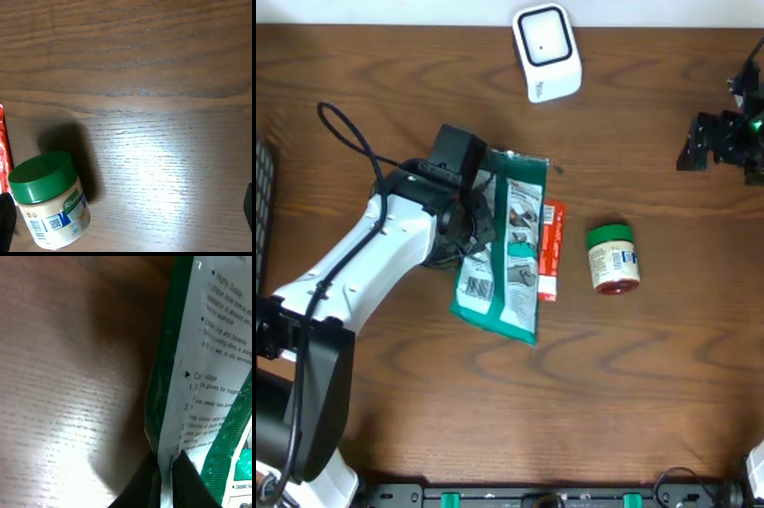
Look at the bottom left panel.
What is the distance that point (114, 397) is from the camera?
142mm

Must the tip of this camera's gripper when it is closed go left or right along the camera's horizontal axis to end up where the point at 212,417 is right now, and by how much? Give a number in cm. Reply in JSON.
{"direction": "right", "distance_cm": 3.4}

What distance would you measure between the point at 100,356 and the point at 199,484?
0.091 metres

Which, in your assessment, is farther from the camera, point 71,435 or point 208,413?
point 71,435

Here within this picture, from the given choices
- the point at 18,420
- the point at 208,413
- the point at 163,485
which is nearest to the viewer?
the point at 163,485

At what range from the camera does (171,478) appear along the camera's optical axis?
8.1 centimetres

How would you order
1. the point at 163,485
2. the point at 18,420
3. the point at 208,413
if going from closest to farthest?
the point at 163,485
the point at 208,413
the point at 18,420

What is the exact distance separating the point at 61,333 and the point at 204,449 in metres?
0.104

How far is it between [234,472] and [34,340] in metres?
0.143

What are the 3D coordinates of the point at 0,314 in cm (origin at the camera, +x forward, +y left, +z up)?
(12.5, 6.2, 3.4)

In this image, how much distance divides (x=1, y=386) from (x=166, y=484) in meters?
0.103

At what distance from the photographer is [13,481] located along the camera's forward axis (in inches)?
5.99

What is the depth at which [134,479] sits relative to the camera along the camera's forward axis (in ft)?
0.222

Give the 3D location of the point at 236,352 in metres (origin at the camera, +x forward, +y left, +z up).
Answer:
(0.118, -0.061, 0.017)

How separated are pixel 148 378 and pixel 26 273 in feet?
0.272

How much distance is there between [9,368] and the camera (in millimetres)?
132

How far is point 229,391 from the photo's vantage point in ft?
0.400

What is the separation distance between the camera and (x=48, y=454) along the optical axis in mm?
149

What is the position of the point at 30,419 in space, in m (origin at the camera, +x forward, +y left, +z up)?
(0.142, 0.054, -0.022)

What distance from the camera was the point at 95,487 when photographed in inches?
6.25

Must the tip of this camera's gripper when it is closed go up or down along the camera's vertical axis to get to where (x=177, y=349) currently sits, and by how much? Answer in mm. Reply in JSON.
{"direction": "up", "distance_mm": 47}

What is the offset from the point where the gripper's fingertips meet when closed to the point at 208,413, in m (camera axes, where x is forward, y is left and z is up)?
(0.027, -0.031, 0.016)

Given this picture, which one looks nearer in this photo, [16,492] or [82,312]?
[82,312]

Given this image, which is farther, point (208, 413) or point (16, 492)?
point (16, 492)

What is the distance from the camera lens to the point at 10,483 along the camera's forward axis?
15.2cm

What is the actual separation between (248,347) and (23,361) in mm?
124

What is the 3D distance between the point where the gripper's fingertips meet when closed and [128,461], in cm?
6.5
